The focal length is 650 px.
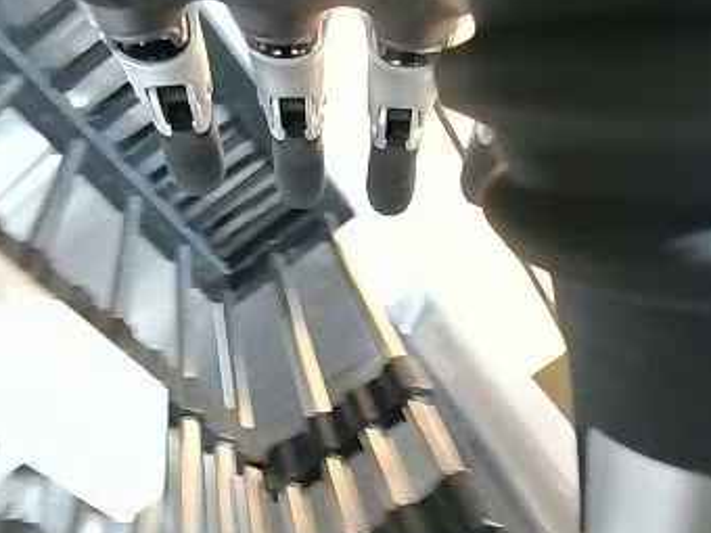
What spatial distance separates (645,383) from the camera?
0.064 m

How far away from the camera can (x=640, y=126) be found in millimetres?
54

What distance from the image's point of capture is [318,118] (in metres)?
0.166

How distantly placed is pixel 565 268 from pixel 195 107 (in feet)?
0.345

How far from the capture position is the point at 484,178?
0.074 meters

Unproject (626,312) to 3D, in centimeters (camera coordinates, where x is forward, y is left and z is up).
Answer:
(6.1, -2.5, -0.4)

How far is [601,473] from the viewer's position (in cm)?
7.3

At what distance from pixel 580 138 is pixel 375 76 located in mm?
98

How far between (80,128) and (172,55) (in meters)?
0.220

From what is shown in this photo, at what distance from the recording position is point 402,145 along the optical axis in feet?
0.538

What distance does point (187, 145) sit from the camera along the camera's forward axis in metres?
0.154

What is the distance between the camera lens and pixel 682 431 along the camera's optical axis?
64mm

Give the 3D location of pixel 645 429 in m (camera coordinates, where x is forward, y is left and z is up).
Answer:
(0.066, -0.029, -0.017)

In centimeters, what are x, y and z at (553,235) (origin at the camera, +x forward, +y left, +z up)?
(6.2, -1.8, 0.3)

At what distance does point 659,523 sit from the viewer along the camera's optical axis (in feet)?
0.227

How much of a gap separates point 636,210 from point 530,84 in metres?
0.014
